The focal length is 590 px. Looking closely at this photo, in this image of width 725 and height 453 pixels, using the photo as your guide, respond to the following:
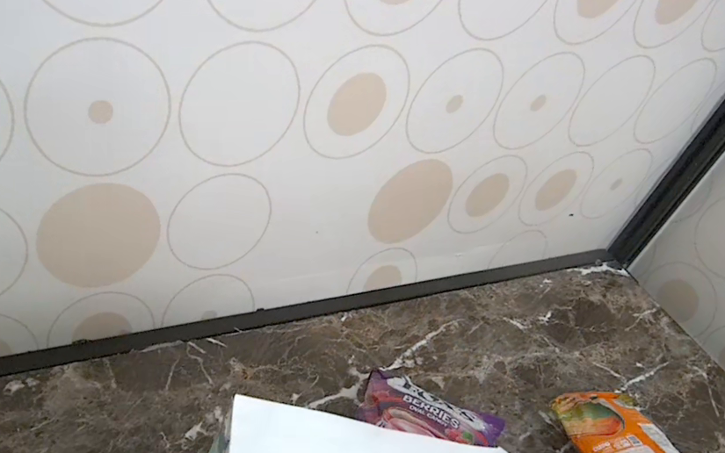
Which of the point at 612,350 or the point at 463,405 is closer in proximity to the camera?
the point at 463,405

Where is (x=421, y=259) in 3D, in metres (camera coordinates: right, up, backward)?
(0.068, -0.042, -0.751)

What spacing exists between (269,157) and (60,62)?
19.3cm

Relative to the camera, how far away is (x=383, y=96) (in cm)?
55.8

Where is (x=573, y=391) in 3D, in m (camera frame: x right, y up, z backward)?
(0.229, -0.174, -0.676)

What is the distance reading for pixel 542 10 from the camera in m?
0.590

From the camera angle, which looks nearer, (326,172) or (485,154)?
(326,172)

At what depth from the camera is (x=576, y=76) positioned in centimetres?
67.3

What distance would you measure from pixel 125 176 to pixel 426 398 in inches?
12.99

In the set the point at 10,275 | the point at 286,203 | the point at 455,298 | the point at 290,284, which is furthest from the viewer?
the point at 455,298

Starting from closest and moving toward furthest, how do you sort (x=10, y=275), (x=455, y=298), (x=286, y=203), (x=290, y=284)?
(x=10, y=275), (x=286, y=203), (x=290, y=284), (x=455, y=298)

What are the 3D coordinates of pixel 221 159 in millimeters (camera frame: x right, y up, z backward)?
(-123, 52, -506)

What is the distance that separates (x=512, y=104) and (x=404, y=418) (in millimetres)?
324

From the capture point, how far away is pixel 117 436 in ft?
1.487

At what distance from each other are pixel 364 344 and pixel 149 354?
0.736 ft

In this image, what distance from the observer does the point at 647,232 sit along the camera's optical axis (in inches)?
36.67

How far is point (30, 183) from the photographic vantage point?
1.390 ft

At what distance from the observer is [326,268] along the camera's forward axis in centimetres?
66.8

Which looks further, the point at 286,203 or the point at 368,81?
the point at 286,203

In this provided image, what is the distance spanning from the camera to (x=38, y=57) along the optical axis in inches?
14.82

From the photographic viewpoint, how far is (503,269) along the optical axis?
0.825m

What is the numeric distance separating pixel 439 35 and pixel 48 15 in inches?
12.46

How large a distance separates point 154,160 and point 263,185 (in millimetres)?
110
